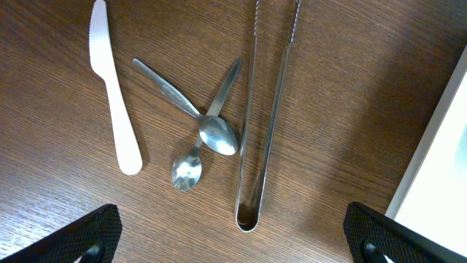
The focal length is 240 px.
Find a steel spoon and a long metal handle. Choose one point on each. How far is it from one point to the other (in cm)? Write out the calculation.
Steel spoon: at (217, 136), depth ~ 22.1 cm
Long metal handle: at (169, 90), depth ~ 23.0 cm
Gap across the image ~ 6.5 cm
Depth gap = 23.0 - 22.1 = 0.9 cm
Total distance = sqrt(gap across the image**2 + depth gap**2) = sqrt(6.5**2 + 0.9**2) = 6.6 cm
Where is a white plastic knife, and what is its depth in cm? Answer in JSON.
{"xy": [103, 65], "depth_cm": 22.7}
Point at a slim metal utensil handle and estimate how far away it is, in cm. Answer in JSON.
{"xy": [249, 226], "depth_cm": 23.1}
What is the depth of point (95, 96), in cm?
22.9
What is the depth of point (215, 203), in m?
0.230
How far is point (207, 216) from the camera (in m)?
0.229
